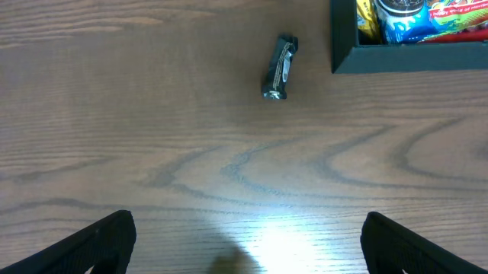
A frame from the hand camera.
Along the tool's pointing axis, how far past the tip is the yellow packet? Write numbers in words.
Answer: twenty-three centimetres
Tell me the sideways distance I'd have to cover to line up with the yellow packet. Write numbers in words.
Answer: right by fourteen centimetres
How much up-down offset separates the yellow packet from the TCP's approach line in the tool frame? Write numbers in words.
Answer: up by six centimetres
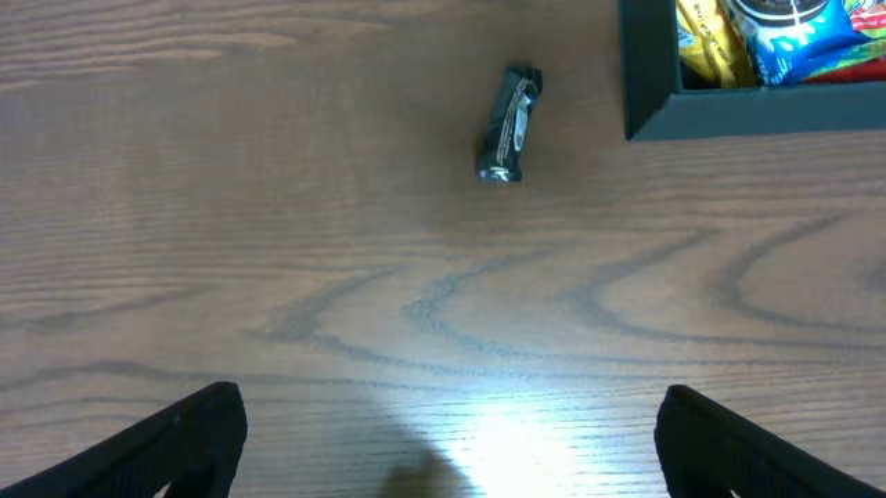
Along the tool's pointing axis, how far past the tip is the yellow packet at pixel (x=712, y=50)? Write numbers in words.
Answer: twenty-two centimetres
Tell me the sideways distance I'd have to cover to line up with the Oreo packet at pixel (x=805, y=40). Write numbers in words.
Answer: right by nineteen centimetres
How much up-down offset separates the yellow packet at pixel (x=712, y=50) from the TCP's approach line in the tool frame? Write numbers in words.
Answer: up by six centimetres
